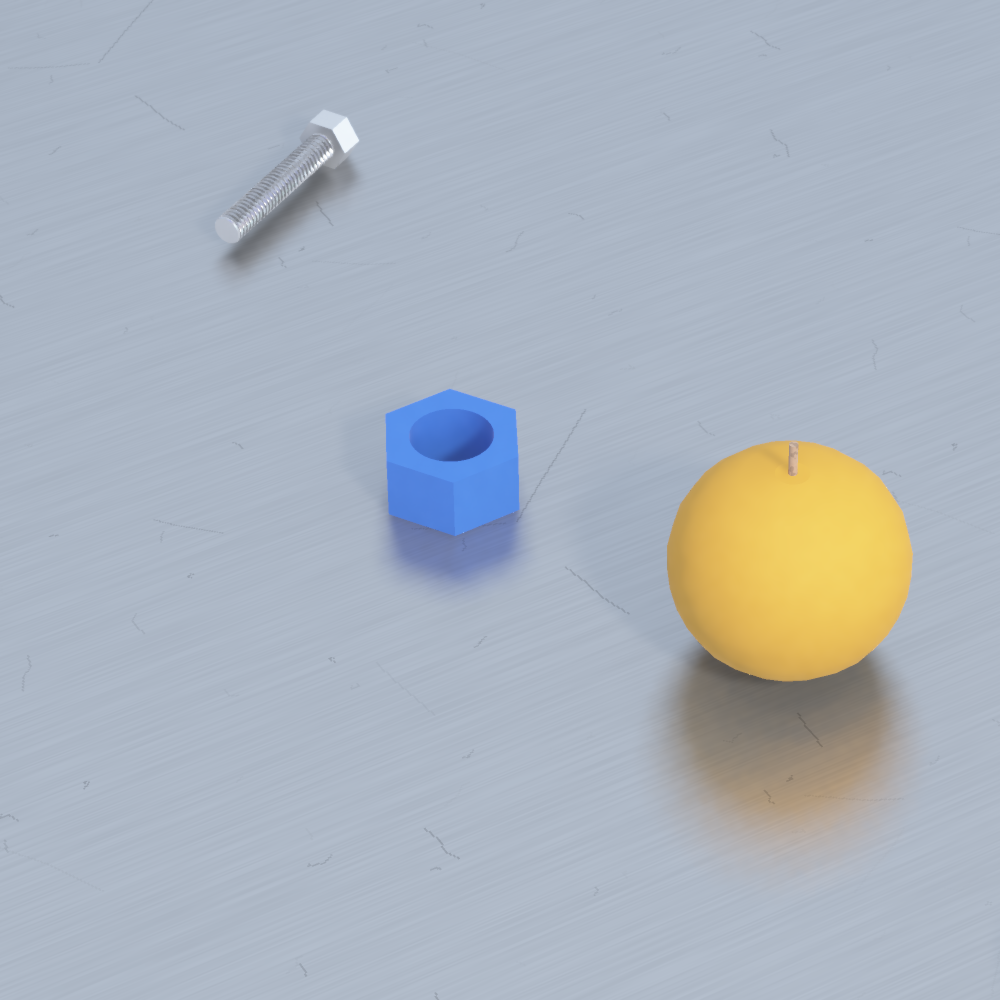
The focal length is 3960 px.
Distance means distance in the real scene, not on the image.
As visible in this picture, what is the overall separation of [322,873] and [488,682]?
87 millimetres

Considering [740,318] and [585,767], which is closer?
[585,767]

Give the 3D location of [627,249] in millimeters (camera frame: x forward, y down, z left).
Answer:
(1267, -80, -41)

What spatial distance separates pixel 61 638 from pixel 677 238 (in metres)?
0.263

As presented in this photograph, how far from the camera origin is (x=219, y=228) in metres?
1.266

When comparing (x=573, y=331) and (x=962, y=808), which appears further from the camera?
(x=573, y=331)

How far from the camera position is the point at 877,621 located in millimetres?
1080

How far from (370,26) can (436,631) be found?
0.319 metres

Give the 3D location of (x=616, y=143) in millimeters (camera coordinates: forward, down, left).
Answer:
(1314, -118, -39)

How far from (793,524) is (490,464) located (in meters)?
0.118

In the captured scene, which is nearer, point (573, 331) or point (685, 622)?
point (685, 622)

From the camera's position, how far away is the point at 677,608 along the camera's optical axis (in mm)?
1099

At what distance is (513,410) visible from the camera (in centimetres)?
117.1

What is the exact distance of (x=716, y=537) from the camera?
3.524 ft

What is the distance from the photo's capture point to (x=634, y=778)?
1.078 m

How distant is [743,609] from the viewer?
42.17 inches

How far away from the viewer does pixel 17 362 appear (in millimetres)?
1227
